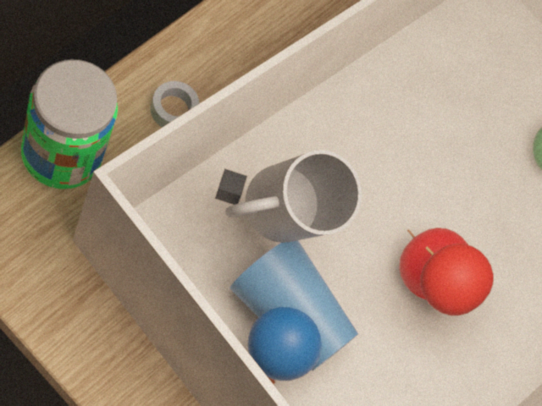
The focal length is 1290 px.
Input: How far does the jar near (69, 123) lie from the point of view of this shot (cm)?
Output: roughly 114 cm
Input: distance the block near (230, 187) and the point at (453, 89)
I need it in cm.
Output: roughly 37 cm
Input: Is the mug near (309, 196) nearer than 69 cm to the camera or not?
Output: no
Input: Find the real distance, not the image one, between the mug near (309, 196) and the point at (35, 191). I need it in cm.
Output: roughly 27 cm
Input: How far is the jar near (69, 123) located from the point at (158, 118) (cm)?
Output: roughly 17 cm
